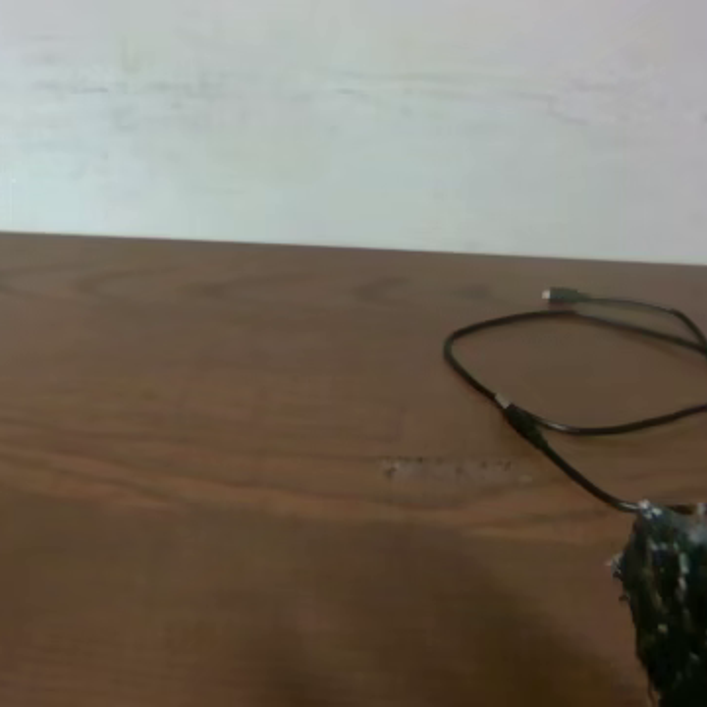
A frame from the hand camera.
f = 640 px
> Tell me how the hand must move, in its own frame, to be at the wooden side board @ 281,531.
0.6 centimetres left, 14.3 centimetres down, 18.0 centimetres forward
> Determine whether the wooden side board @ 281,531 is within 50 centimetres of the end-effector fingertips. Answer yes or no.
Yes
